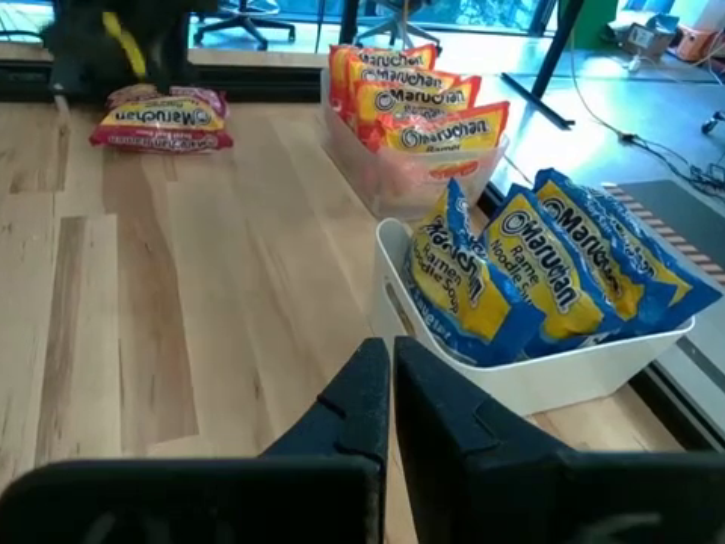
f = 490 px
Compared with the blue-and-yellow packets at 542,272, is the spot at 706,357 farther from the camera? Yes.
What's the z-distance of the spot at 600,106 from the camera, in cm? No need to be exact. 331 cm.
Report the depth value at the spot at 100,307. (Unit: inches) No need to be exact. 14 in.
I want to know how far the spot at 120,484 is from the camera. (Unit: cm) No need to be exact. 3 cm.
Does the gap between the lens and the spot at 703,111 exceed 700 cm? No.
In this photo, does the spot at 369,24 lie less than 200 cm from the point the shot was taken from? No.
